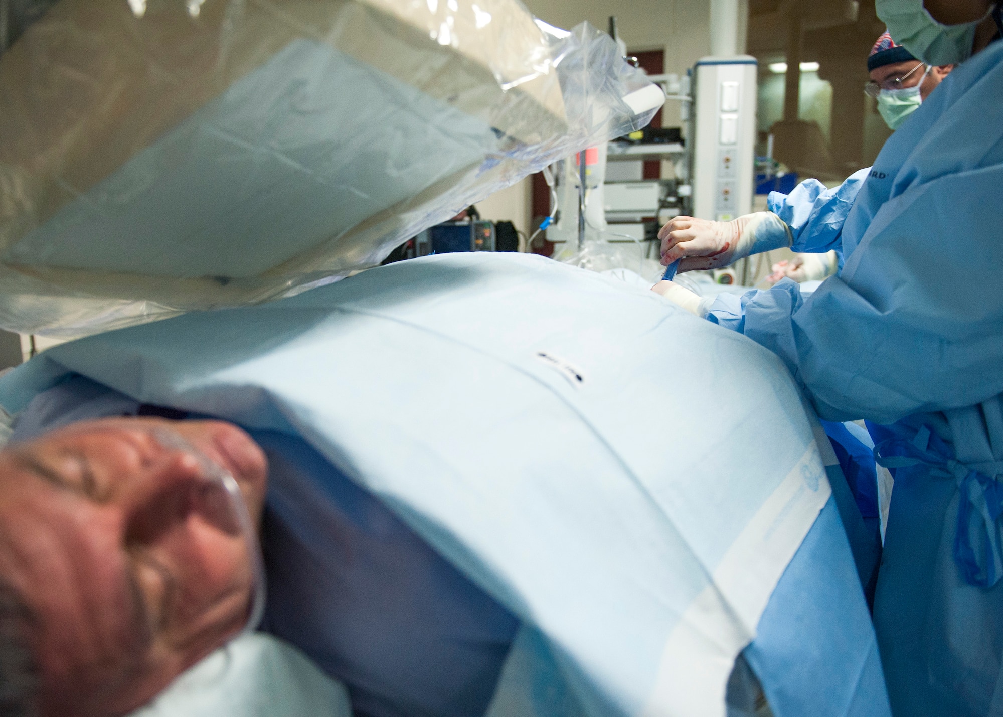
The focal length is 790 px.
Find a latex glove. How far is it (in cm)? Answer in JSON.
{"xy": [720, 240], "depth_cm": 147.7}
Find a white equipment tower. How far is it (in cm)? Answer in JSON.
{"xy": [724, 136], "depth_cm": 331.7}
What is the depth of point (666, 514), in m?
0.831
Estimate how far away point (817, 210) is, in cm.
147.7
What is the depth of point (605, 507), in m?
0.802
